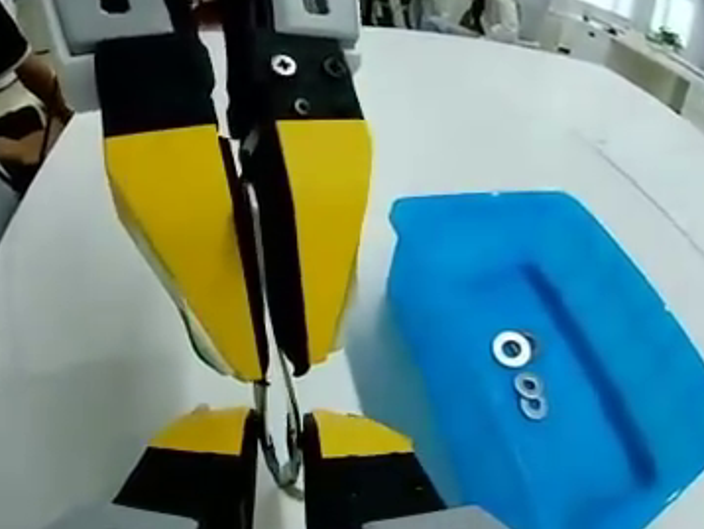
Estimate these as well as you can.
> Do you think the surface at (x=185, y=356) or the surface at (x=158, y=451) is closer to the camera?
The surface at (x=158, y=451), by the look of it.
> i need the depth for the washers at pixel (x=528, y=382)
About 18.4 centimetres.
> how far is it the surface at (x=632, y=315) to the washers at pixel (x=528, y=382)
Around 6.6 centimetres, point to point.
